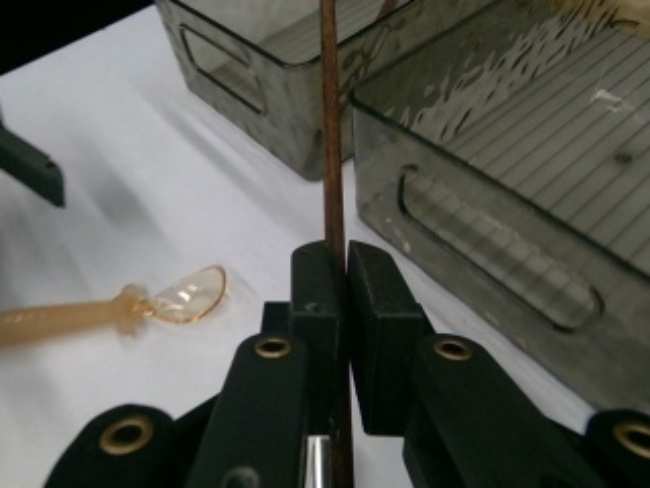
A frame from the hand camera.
Seen from the camera, the spot at (x=37, y=120) lies at a depth of 32.2 centimeters.
Seen from the camera, the spot at (x=626, y=25) lies at a depth of 31.7 centimeters.
Seen from the camera, the spot at (x=523, y=383) lies at a depth of 18.4 centimeters.
Seen from the camera, the spot at (x=128, y=383) lies at a depth of 19.6 centimeters.
Seen from the camera, the spot at (x=196, y=397) lies at a depth of 19.0 centimeters.
